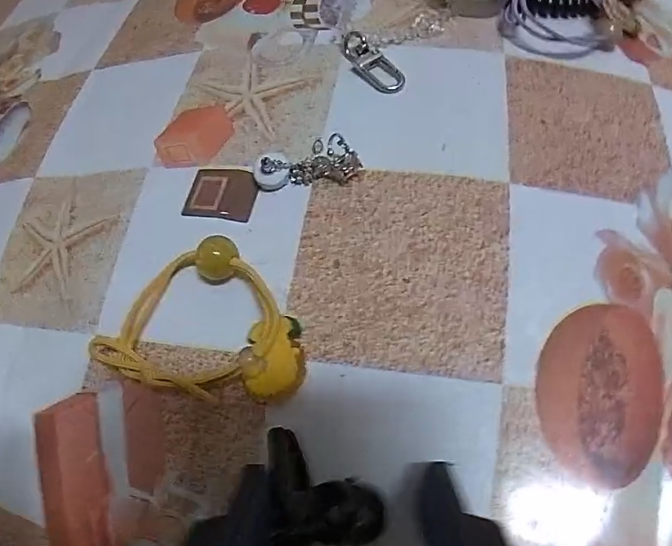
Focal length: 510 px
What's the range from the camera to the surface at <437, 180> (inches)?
Seen from the camera, the surface at <437, 180> lies at a depth of 6.2 in.
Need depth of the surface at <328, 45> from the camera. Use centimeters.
The camera is separated from the surface at <328, 45> by 19.3 cm.
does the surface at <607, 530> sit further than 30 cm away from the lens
no
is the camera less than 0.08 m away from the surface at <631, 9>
no
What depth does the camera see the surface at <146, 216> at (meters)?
The estimated depth of the surface at <146, 216> from the camera is 0.168 m.
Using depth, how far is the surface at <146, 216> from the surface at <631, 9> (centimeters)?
Straight-line distance, the surface at <146, 216> to the surface at <631, 9>: 23.6 cm.
